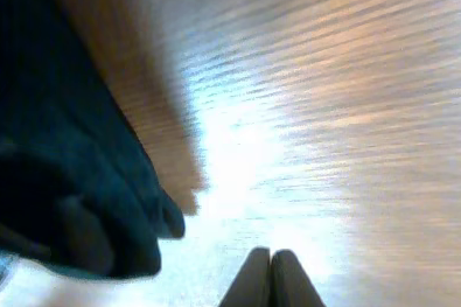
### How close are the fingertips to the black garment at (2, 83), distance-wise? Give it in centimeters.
Approximately 8.5 cm

